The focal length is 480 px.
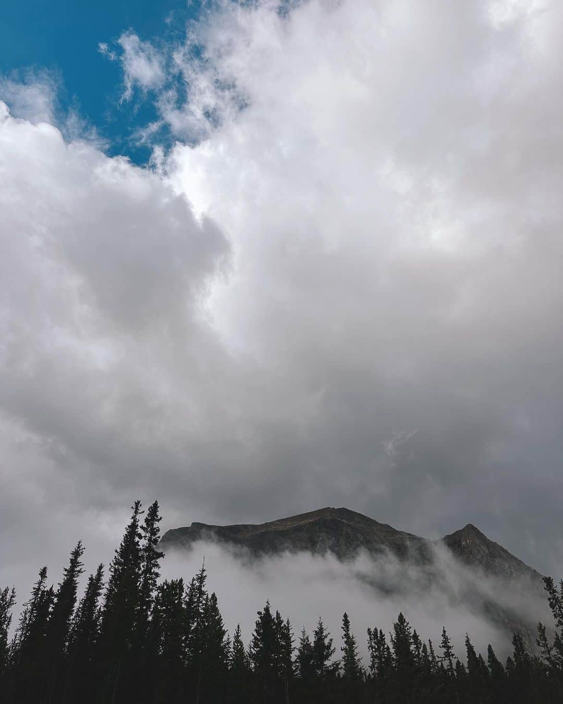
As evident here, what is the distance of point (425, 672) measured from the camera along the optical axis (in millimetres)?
67438

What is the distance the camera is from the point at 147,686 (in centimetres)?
4975

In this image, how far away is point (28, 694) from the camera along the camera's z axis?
56.1 m

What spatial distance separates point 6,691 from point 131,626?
28494 mm

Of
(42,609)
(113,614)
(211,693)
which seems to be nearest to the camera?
(113,614)

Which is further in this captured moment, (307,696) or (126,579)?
(307,696)

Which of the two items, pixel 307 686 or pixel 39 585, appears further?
pixel 39 585

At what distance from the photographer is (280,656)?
61.5 m

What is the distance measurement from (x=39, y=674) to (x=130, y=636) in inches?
997

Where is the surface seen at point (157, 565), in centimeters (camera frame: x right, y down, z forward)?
(-1306, 2243, 5081)

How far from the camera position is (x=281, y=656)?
202 feet

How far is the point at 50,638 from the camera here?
63.3 m

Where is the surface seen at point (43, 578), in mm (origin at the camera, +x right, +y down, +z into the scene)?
(-39330, 37267, 79750)

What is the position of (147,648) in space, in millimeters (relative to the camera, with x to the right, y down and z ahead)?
(-14291, 31675, 51688)

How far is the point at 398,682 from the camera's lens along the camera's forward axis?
61750 mm

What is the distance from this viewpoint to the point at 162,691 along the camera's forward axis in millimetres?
50250

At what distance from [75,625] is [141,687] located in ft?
85.9

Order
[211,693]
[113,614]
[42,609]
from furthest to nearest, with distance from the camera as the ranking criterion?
[42,609]
[211,693]
[113,614]

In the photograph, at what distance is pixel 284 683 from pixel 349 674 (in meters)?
19.0

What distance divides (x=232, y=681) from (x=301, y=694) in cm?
900

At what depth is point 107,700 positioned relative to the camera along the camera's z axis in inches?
1875

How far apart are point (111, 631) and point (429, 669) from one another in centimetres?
5567

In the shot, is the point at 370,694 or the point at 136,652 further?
the point at 370,694
